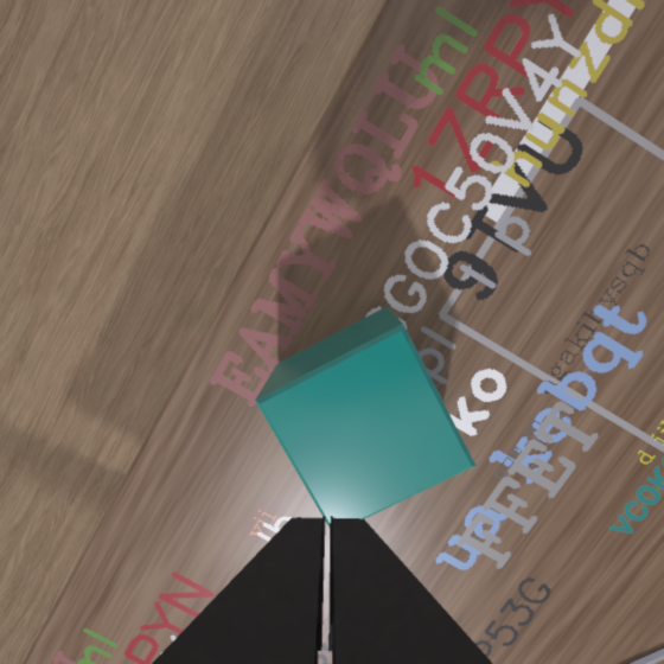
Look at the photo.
Q1. Quick check: fingertips to the cube, along the approach axis, how far, in mm? Tell me briefly.
A1. I'd say 40 millimeters.

Q2. What left-right shift would put the TCP in line with the cube, in mm? Tell me briefly.
A2. About 10 millimeters right, I think.

Q3. In the gripper's frame of reference, is the cube up or down from the jaws' axis, and how much, in mm? Tell me briefly.
A3. Should be 10 millimeters up.

Q4. How far sideways must you move the gripper to be aligned with point <199, 589>, in mm? Tell me briefly.
A4. About 59 millimeters left, I think.

Q5. What's the camera's distance to point <199, 589>, in mm? Tell me briefly.
A5. About 204 millimeters from the camera.

Q6. In which direction and by how much should the end effector translate sideways to align with point <652, 95>, in mm? Tell me briefly.
A6. About 119 millimeters right.

Q7. Report fingertip-to-point <160, 509> range. I need it in mm. Tell me briefly.
A7. 129 millimeters.

